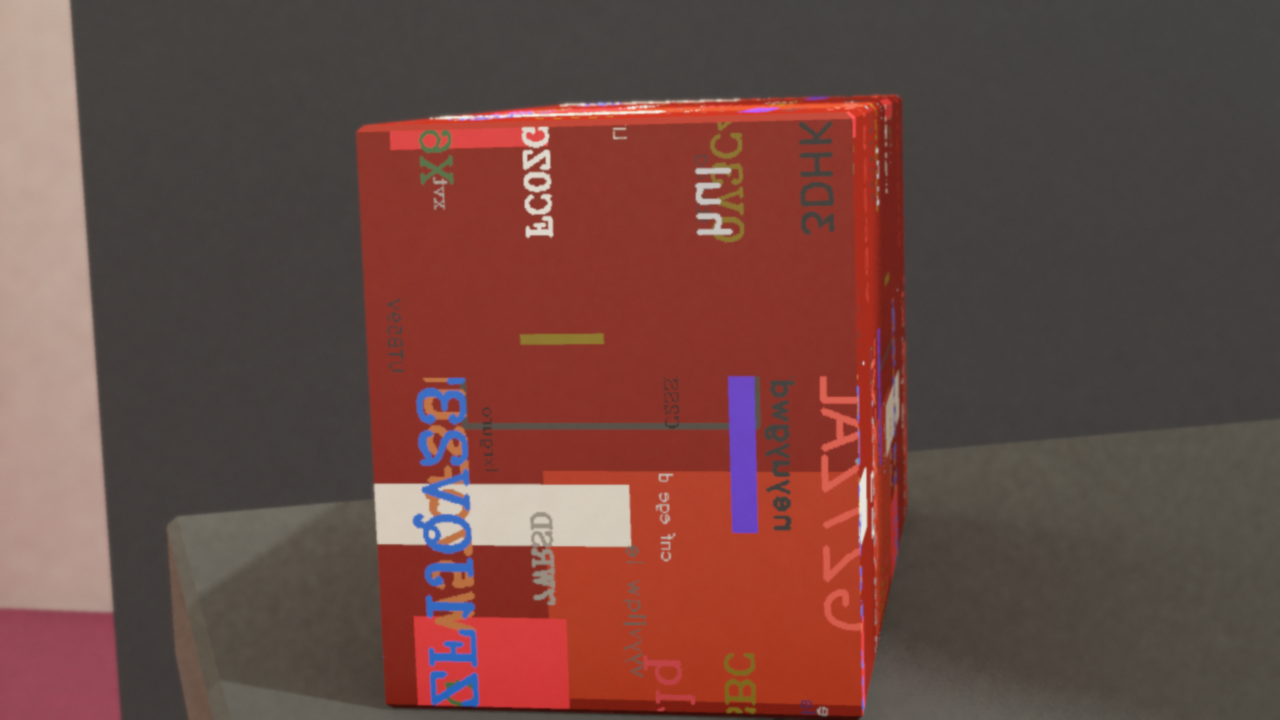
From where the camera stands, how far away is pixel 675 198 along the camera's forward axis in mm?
254

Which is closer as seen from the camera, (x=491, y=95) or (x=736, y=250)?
(x=736, y=250)

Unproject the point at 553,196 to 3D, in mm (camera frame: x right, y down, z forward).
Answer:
(-11, -21, 257)

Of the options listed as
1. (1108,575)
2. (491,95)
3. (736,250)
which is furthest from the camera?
(491,95)

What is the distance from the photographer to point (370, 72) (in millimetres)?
612

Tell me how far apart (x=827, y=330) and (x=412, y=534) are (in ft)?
0.20

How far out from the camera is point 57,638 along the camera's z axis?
3.04 metres

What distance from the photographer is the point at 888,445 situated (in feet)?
1.05

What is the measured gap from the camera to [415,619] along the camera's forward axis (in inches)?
10.58

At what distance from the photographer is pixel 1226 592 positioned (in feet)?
1.04

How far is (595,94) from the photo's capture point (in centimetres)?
63.2

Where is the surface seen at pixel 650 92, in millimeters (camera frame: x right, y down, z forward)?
(3, -85, 637)

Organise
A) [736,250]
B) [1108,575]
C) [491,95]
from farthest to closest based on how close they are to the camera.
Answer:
[491,95], [1108,575], [736,250]

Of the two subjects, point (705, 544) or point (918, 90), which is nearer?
point (705, 544)

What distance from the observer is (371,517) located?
0.39 m

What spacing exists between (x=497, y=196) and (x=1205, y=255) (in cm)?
49.1

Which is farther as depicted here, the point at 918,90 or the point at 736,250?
the point at 918,90

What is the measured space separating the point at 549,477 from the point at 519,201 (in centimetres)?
3.6

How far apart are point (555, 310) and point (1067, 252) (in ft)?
1.49

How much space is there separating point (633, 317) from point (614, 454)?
0.060ft

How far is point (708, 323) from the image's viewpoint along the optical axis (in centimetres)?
25.6

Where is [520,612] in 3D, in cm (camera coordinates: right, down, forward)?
(-1.6, 3.3, 26.6)
